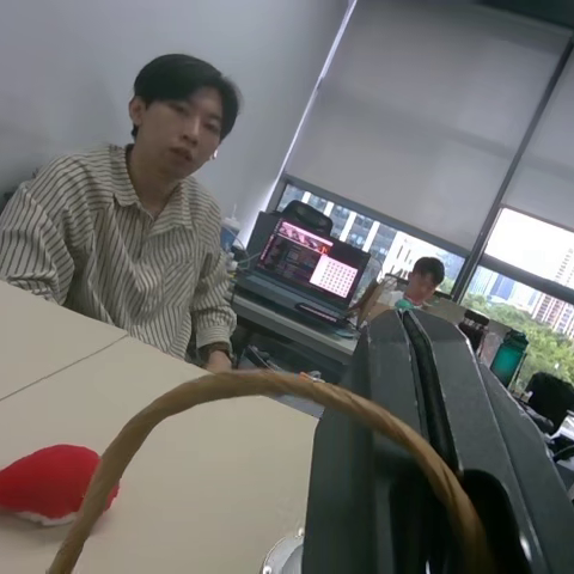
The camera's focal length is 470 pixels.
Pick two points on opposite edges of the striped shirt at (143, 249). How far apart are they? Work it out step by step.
Physical size: about 47.6 cm
Opposite edges: (16, 193), (228, 287)
Apparent size = sqrt((228 - 16)^2 + (287 - 193)^2) = 232 px
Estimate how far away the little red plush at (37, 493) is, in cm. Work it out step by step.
Physical size: about 4.8 cm
Opposite edges: (30, 520), (50, 446)
Apparent size = sqrt((50 - 30)^2 + (520 - 446)^2) = 77 px
Distance = focal length * physical size / apparent size = 470 * 4.8 / 77 = 29.3 cm
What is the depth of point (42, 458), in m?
0.312
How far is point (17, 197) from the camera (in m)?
0.812
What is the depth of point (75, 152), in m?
0.880
